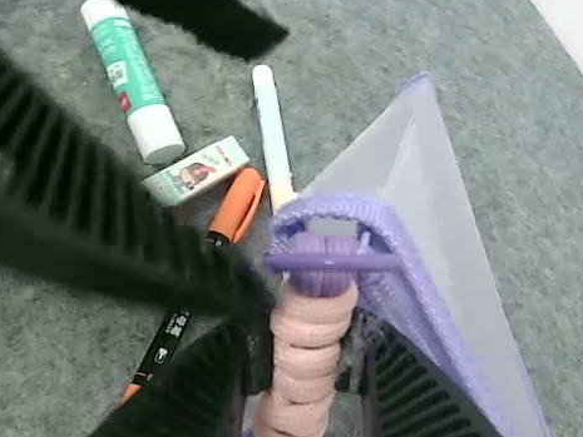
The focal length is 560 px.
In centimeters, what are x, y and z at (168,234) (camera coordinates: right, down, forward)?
(-2.1, 0.3, 9.8)

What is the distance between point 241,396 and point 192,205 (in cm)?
17.5

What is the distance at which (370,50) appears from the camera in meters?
0.36

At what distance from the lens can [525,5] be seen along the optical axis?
1.501 feet

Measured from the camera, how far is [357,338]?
0.12 metres

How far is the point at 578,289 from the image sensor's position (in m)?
0.36

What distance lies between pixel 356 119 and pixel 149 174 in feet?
0.42

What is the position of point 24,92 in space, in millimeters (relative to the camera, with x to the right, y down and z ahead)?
(-39, -18, 88)

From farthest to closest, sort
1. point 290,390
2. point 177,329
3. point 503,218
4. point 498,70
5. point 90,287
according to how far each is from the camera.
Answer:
1. point 498,70
2. point 503,218
3. point 177,329
4. point 290,390
5. point 90,287

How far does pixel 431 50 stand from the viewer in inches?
15.32

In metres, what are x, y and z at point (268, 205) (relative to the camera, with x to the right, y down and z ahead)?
(-0.011, -0.006, 0.293)

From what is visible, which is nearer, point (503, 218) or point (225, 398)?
point (225, 398)

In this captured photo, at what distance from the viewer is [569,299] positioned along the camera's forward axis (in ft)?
1.17

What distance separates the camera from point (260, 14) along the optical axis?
125mm

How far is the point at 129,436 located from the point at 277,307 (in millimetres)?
40

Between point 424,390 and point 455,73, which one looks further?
point 455,73

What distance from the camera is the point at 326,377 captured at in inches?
4.80

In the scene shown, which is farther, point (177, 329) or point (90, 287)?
point (177, 329)

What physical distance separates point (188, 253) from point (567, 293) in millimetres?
329

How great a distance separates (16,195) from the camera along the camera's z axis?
0.08 m

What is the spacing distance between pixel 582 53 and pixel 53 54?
1.306 ft

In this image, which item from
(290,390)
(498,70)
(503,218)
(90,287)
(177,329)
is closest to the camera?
(90,287)
